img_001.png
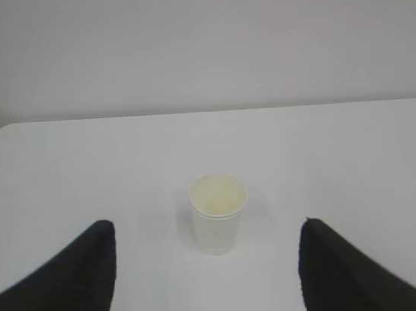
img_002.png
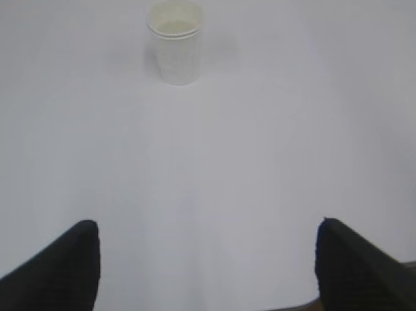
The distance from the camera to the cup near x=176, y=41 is 40 centimetres.
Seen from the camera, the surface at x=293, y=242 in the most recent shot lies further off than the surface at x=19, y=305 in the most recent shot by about 28 centimetres.
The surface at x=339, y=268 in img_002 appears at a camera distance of 10 centimetres.
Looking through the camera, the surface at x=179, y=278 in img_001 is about 46 centimetres away.
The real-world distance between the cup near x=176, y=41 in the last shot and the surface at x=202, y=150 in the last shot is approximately 12 centimetres.
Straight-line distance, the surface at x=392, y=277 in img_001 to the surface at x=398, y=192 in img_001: 55 centimetres.
